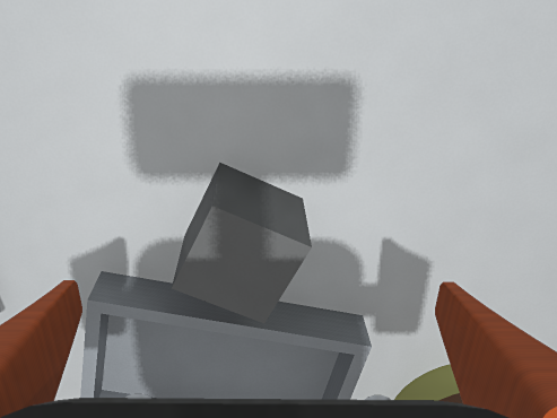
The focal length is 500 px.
Operator: Can you tell how far the tray seen at 210,355 is from the camera?
Robot: Its depth is about 20.8 cm.
Operator: Can you tell how far the cube seen at 243,244 is from the camera?
Robot: Its depth is about 14.8 cm.
Operator: Can you tell how far the point at 479,185 is from the camera?
Robot: Its depth is about 17.9 cm.
Operator: Can you tell how far the point at 214,233 is from the camera?
Robot: Its depth is about 14.6 cm.
Operator: Can you tell how far the point at 53,101 is from the camera?
Robot: Its depth is about 15.8 cm.
Operator: Can you tell how far the point at 271,84 is from the camera?
Robot: Its depth is about 15.9 cm.
Operator: The point at 524,41 is how far from the camera?
Robot: It's about 15.6 cm away.
